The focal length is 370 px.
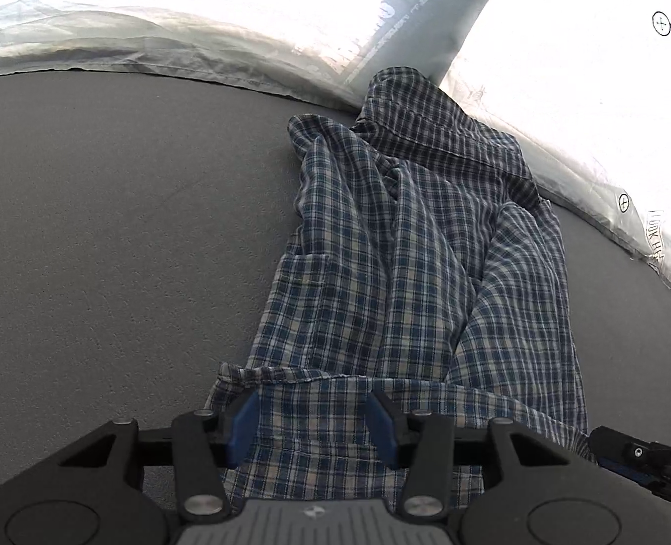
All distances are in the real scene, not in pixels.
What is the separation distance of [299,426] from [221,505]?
0.09m

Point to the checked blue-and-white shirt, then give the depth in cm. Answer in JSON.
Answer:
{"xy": [393, 267], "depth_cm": 20.5}

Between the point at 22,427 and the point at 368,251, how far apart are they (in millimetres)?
205

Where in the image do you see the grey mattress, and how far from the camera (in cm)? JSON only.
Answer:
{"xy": [90, 247], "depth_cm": 17.9}

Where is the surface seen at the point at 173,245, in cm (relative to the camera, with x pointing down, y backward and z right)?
(-1.7, -19.8, -9.1)

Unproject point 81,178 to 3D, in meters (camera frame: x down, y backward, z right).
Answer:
(-0.068, -0.203, -0.168)

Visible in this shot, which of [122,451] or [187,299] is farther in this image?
[187,299]

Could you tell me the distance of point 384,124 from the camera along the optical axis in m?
0.29

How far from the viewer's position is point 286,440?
0.461 ft

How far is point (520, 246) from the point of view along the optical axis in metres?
0.24

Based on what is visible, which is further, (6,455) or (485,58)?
(485,58)

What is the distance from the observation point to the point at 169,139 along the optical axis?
248 millimetres

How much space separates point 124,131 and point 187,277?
14.9cm

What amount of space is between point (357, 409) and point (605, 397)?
0.27m

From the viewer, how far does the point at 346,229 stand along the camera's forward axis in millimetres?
212

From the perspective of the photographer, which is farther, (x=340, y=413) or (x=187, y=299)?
(x=187, y=299)

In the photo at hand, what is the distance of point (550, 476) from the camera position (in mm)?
59

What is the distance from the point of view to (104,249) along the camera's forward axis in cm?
18.1

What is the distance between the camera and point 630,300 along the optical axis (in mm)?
383
